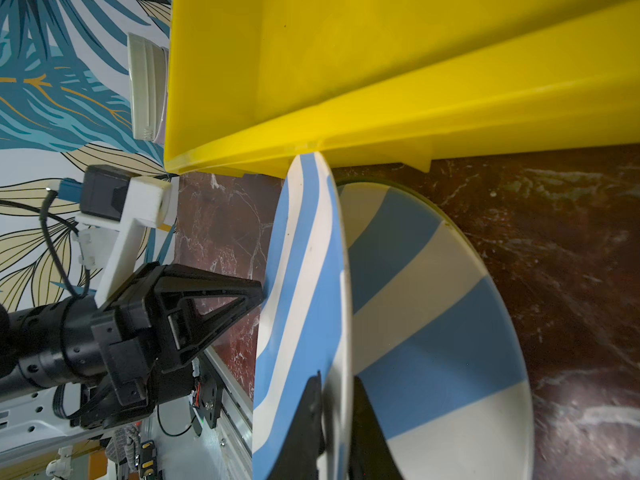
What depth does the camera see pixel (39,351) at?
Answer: 0.191 m.
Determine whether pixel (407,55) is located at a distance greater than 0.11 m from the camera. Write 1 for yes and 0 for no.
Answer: 1
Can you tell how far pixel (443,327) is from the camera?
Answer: 0.131 m.
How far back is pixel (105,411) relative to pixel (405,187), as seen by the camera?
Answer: 0.182 m.
